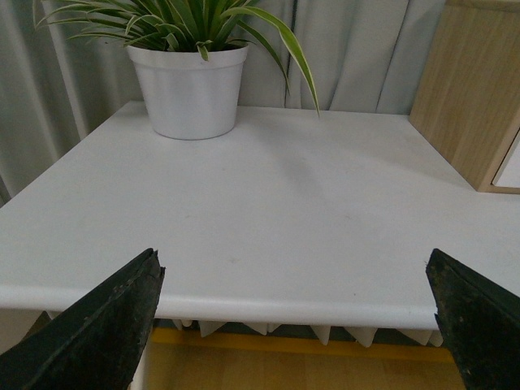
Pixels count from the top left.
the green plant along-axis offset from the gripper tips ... 381 millimeters.
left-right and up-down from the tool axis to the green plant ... 89 millimeters left, 53 millimeters up.
